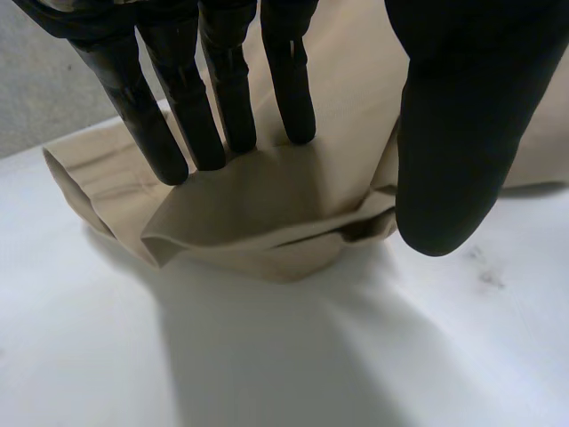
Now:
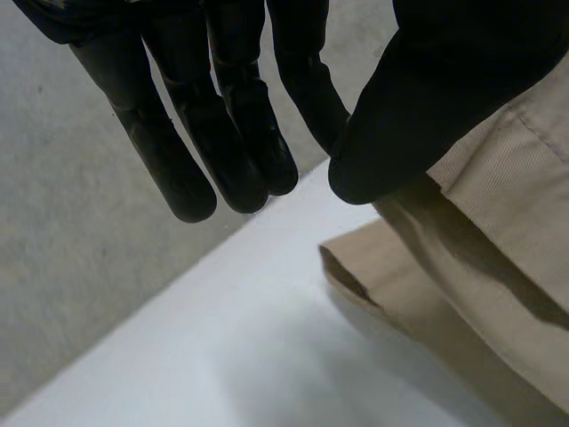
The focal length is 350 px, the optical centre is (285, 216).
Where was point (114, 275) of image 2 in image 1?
[75, 90]
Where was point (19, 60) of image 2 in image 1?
out of view
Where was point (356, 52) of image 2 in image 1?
out of view
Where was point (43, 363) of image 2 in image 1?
[7, 139]
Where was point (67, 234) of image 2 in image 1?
[40, 41]
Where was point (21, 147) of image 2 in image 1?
out of view
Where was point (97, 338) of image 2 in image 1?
[53, 136]
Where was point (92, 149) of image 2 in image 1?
out of view
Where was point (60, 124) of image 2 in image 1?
out of view
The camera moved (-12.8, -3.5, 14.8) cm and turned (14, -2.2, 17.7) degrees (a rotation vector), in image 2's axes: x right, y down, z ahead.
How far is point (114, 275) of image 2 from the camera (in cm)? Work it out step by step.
Same point in image 1: (75, 90)
Lens distortion: small
With the camera's turn undone = (75, 90) rotated by (-14, 2.2, -17.7) degrees = (85, 243)
Disparity in y = 243 - 275 = -32 px
Pixels from centre = 243 - 216 = 27 px
Depth = (focal length * move down - pixels from centre * move ahead) / disparity = (350 * (-3.5) - 27 * 14.8) / (-32) = (-1225 - 399.6) / (-32) = -1624.6 / (-32) = 50.8 cm
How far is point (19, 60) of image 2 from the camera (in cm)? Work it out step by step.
Same point in image 1: out of view, so can't triangulate
Estimated depth ~ 44.0 cm
